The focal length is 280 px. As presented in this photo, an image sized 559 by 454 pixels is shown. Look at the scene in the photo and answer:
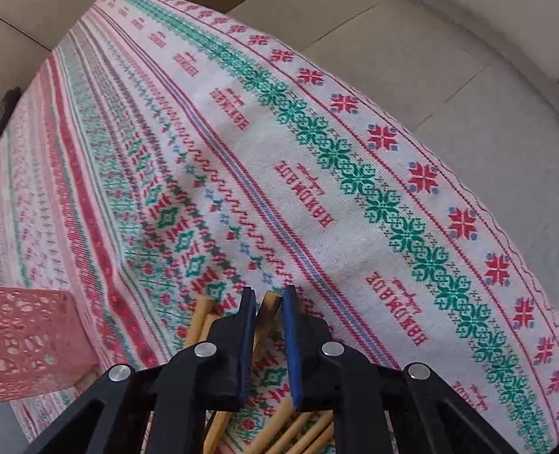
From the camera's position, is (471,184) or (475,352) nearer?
(475,352)

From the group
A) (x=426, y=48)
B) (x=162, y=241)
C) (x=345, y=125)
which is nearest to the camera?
(x=345, y=125)

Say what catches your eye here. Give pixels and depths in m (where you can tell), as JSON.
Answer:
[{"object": "pink basket", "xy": [20, 341]}, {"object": "bamboo stick", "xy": [269, 306], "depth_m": 0.122}]

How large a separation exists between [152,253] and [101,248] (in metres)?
0.056

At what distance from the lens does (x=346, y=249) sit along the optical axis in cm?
12.0

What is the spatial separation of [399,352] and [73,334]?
21.5cm

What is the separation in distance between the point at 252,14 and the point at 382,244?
74.1 centimetres

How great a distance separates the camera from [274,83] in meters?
0.144

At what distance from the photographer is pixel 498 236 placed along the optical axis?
100 mm

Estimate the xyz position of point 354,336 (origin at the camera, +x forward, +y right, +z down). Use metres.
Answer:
(0.114, 0.034, 0.048)

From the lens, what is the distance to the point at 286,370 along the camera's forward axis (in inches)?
4.80

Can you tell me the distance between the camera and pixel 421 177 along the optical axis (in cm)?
11.5

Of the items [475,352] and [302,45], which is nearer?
[475,352]

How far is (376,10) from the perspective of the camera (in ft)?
1.566

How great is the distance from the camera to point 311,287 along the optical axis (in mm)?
122

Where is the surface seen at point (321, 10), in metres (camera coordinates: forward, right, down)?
(0.518, 0.108, -0.524)

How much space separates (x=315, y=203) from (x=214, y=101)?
0.296 feet

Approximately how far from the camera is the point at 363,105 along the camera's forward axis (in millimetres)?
131
